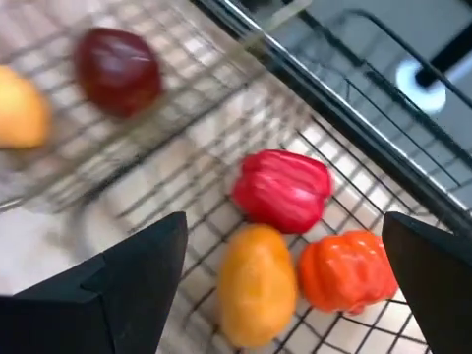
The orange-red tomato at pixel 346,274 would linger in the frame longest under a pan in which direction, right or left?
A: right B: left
A
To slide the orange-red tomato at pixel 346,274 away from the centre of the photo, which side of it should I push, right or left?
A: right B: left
B
